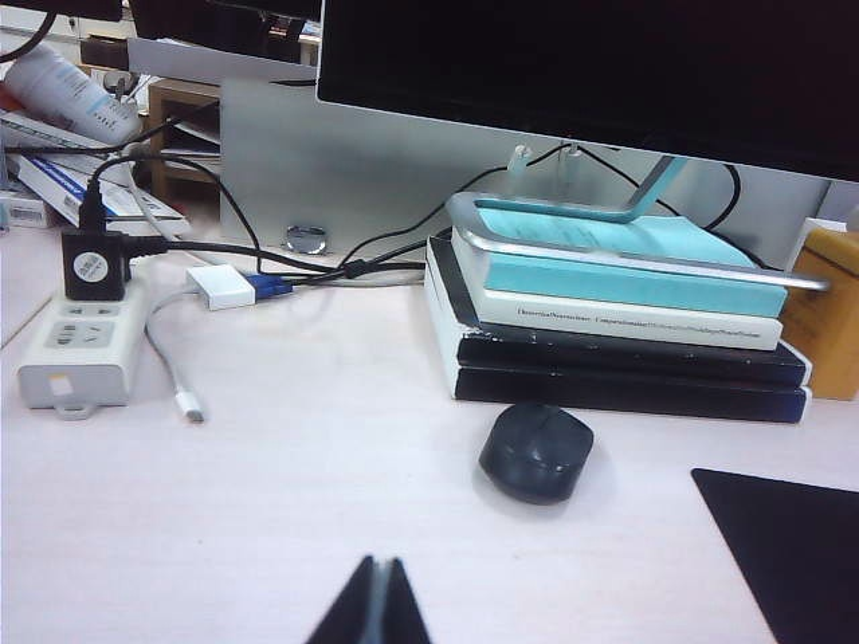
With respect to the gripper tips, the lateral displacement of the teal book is 139 millimeters to the right.
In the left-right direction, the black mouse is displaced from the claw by 44 millimeters to the right.
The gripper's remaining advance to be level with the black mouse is 113 millimeters.
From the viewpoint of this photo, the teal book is 345 millimeters away.
